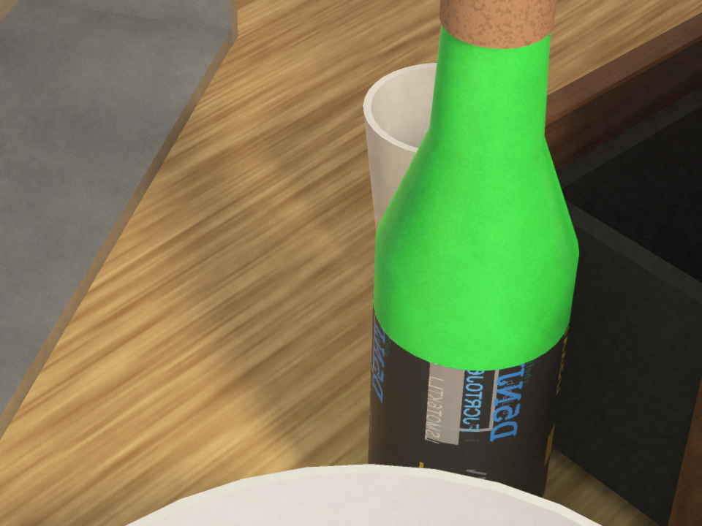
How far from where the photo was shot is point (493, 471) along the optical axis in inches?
18.27

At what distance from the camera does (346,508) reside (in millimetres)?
412

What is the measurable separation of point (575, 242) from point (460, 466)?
79 mm

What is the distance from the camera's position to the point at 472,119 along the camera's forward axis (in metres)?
0.398

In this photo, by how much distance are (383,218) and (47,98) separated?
1.089 ft

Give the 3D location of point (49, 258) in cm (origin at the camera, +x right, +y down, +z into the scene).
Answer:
(-12.7, -0.2, 63.6)

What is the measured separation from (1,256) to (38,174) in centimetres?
5.8

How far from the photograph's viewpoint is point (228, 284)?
64.0 centimetres

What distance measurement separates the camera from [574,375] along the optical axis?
0.528m

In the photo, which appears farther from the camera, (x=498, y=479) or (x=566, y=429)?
(x=566, y=429)

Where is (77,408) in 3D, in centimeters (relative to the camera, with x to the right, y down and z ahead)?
(-10.6, 5.6, 58.2)

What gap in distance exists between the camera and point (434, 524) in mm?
414

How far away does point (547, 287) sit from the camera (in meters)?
0.425

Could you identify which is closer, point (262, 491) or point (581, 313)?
point (262, 491)

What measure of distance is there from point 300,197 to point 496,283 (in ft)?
0.915

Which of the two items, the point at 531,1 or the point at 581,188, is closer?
the point at 531,1

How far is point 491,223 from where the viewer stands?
1.351 feet

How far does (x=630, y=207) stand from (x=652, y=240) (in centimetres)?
3.1

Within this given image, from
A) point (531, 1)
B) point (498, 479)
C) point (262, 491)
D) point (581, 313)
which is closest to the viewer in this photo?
point (531, 1)

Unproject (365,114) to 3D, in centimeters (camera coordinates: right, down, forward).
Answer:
(0.5, -5.7, 57.5)

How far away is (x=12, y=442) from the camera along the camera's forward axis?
1.862ft

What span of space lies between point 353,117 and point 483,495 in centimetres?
36.3

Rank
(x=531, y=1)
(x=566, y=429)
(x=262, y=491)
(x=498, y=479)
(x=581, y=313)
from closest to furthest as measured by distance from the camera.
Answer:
(x=531, y=1) < (x=262, y=491) < (x=498, y=479) < (x=581, y=313) < (x=566, y=429)
